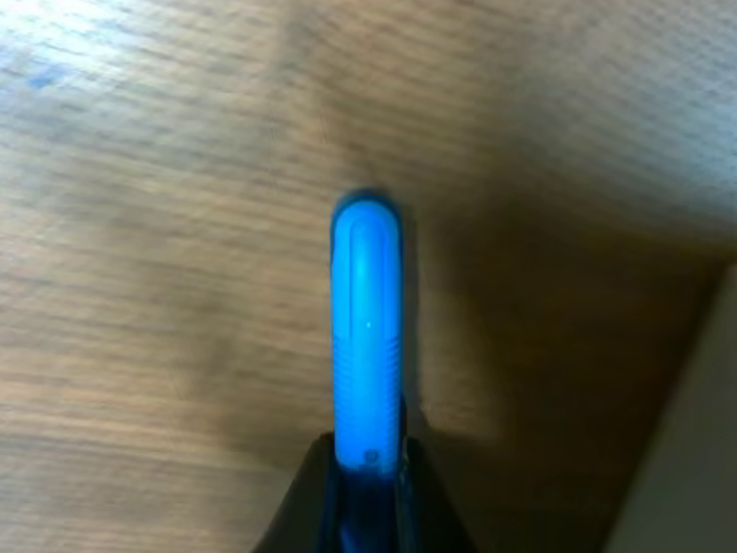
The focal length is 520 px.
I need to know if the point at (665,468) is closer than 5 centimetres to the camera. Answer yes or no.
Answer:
No.
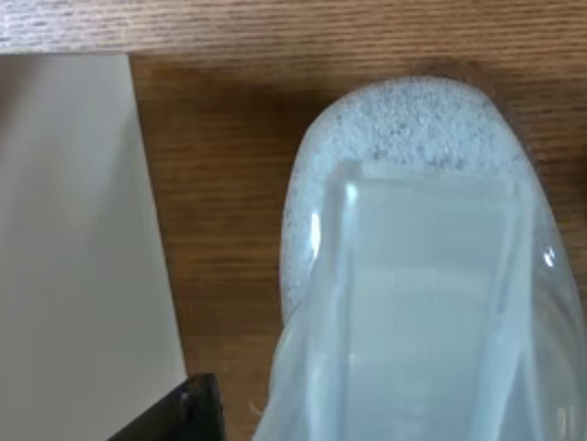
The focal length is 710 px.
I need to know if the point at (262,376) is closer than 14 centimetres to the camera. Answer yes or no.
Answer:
No.
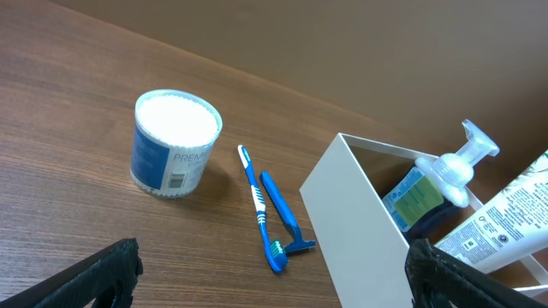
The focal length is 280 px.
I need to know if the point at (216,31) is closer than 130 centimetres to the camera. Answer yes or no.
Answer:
Yes.
